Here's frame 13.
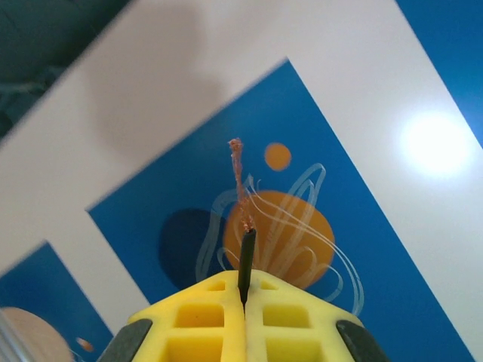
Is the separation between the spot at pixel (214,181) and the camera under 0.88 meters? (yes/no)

Yes.

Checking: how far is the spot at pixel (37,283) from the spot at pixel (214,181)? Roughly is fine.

0.46 meters.

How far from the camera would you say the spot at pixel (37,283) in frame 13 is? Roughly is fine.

0.60 meters.

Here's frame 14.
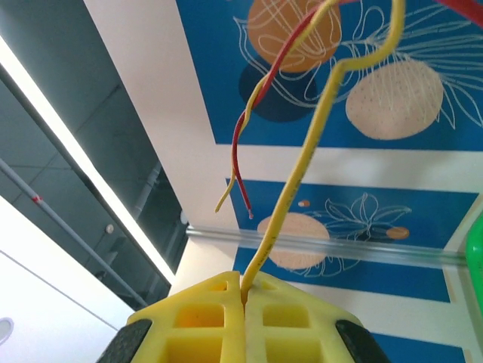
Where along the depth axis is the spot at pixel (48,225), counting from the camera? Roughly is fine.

2.59 meters.

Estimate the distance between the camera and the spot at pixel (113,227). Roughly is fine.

3.47 meters.

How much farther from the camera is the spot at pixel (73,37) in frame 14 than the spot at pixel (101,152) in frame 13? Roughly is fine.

2.28 meters.

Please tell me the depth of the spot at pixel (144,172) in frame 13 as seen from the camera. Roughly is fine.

0.46 meters.

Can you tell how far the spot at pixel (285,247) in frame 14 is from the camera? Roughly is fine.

0.98 meters.

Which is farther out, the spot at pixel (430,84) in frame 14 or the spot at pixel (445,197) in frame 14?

The spot at pixel (445,197) in frame 14.

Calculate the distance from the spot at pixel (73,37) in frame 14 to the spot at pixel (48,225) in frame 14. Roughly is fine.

1.74 meters.

